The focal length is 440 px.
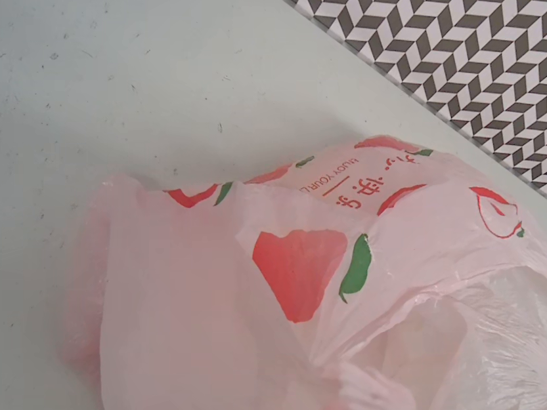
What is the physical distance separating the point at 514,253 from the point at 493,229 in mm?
18

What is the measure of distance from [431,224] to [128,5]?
0.348m

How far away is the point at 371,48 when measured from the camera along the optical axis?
60.7 centimetres

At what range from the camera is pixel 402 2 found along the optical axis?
0.558 m

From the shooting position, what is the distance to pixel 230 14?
0.497m

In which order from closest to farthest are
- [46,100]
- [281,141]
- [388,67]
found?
[46,100] < [281,141] < [388,67]

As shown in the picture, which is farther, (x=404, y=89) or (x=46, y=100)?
(x=404, y=89)

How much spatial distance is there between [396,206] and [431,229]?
0.021m

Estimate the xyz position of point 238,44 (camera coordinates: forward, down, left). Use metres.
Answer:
(0.488, -0.153, 0.030)

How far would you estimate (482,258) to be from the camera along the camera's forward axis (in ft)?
0.715

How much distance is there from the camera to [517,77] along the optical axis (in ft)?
1.974

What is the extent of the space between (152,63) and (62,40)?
0.069 metres

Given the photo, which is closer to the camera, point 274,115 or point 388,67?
point 274,115

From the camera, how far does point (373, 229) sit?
20.9 centimetres

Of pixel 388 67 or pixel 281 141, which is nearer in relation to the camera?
pixel 281 141

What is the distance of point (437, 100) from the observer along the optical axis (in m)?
0.645

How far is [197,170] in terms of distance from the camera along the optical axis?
1.308 ft

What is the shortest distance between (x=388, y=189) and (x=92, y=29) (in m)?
0.297

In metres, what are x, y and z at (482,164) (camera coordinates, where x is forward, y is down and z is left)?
(0.628, -0.055, -0.316)

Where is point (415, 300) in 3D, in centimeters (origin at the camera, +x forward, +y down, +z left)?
(19.4, 4.2, -6.7)

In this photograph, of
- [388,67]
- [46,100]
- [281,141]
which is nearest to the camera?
[46,100]

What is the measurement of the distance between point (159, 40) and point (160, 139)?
0.325ft

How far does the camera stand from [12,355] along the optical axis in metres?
0.281
